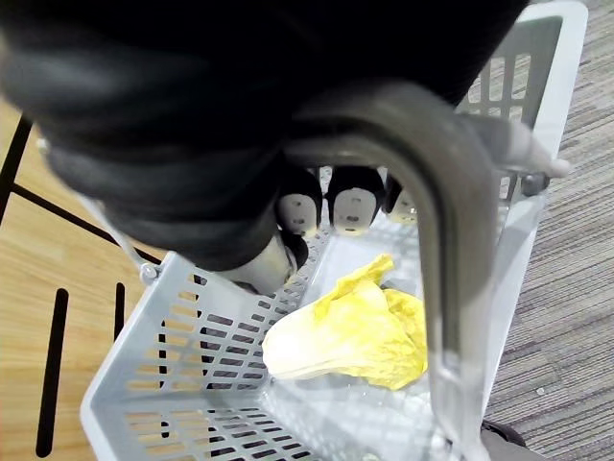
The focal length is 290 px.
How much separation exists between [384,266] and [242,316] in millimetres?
170

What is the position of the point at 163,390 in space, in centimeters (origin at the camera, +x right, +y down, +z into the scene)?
(-13.0, 14.2, 27.7)

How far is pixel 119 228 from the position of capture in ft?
0.225

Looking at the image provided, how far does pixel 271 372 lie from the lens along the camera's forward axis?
0.313 metres

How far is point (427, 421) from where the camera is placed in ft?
0.902

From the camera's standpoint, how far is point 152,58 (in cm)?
4.2

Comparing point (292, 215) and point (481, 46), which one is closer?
point (481, 46)

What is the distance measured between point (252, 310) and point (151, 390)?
0.119m

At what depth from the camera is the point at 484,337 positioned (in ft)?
0.219

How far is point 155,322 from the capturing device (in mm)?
257

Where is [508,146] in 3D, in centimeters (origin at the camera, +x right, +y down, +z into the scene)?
(5.6, -2.5, 7.7)

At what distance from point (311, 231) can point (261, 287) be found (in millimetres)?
27

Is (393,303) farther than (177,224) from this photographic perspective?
Yes

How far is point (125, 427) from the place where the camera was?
8.81 inches

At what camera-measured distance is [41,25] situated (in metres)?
0.038

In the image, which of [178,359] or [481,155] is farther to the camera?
[178,359]

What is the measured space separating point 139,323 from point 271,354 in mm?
134

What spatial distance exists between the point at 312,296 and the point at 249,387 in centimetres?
13.2

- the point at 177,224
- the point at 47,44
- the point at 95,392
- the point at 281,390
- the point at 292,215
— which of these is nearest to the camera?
the point at 47,44

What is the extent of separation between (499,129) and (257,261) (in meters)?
0.074

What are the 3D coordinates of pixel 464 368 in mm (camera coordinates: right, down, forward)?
(41, 31, 72)

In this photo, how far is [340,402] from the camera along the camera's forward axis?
1.048ft

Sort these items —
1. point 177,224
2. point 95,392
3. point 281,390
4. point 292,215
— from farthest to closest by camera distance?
point 281,390
point 95,392
point 292,215
point 177,224
